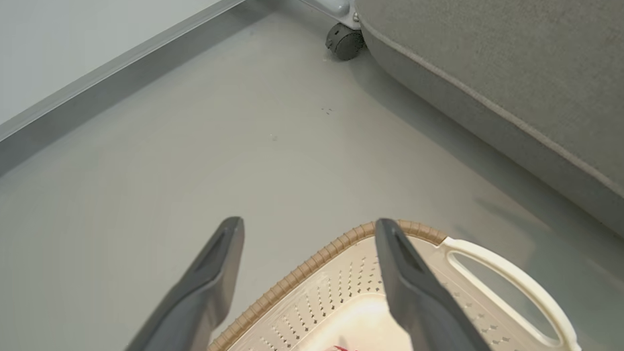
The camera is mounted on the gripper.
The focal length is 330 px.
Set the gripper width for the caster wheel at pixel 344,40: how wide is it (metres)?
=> It measures about 0.062 metres.
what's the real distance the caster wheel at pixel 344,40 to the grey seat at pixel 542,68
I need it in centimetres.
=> About 31.6 centimetres, straight-line.
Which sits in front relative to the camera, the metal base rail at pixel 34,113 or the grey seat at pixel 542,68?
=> The grey seat is nearer the lens.
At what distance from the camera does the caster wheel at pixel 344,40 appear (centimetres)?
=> Depth: 53.2 centimetres.
